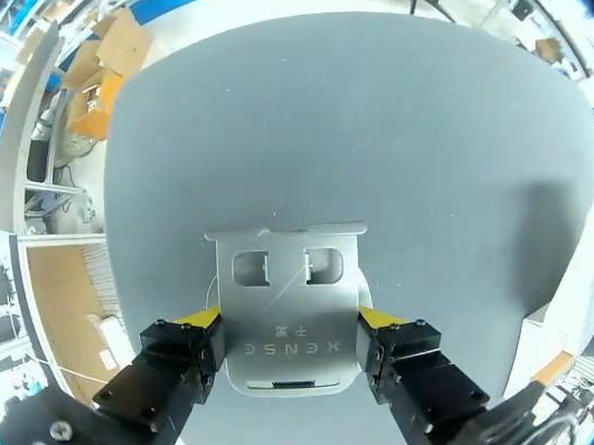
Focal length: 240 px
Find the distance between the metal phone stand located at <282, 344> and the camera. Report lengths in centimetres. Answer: 9.8
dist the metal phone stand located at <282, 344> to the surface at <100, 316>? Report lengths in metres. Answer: 1.343
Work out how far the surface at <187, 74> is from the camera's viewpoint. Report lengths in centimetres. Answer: 22.2
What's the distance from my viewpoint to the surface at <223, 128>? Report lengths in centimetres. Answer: 21.5
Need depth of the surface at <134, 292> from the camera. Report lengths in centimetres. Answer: 21.7
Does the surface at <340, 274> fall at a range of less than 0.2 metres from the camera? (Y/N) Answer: Y
